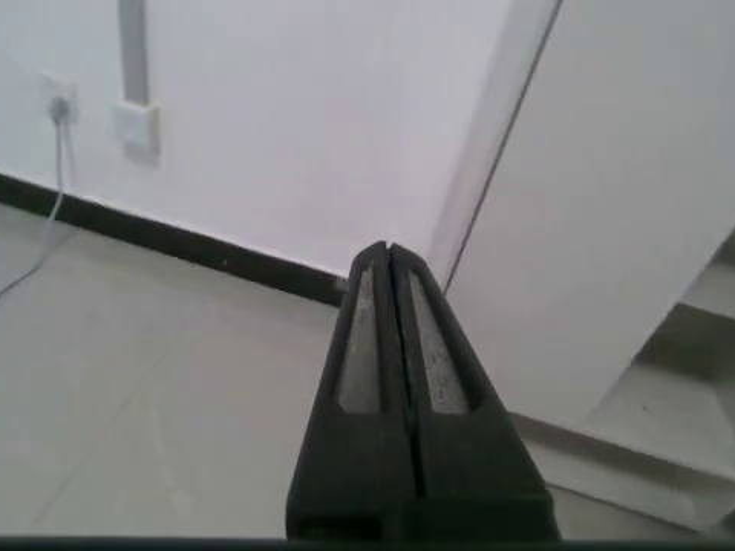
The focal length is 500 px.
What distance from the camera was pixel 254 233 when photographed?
0.969 meters

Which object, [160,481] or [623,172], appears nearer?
[623,172]

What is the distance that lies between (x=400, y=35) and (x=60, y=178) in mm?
722

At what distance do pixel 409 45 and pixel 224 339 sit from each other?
0.578 meters

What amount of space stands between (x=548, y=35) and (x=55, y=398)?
819mm

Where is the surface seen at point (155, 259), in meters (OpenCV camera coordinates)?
(-0.427, -0.032, 0.985)

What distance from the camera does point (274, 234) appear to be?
96.1cm

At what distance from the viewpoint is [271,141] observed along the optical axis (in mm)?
861

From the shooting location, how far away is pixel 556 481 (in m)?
0.817

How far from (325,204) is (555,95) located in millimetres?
500

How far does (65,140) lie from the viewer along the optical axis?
93.0 cm

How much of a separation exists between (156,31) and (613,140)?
70.6cm

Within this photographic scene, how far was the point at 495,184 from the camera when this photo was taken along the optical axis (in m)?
0.540

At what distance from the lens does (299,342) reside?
36.07 inches

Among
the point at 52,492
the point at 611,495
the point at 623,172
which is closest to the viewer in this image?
the point at 623,172

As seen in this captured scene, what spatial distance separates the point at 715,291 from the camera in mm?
663

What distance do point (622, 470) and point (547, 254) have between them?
0.489m

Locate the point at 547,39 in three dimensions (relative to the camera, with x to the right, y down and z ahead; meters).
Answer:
(0.160, -0.212, 0.454)

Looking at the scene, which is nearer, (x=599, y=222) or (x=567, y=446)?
(x=599, y=222)

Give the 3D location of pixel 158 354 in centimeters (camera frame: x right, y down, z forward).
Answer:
(-36.1, 13.6, 84.4)

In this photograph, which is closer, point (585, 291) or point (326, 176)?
point (585, 291)

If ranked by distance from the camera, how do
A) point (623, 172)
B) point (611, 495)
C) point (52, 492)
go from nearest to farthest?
1. point (623, 172)
2. point (52, 492)
3. point (611, 495)

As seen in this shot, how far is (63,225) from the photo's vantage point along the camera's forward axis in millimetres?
999
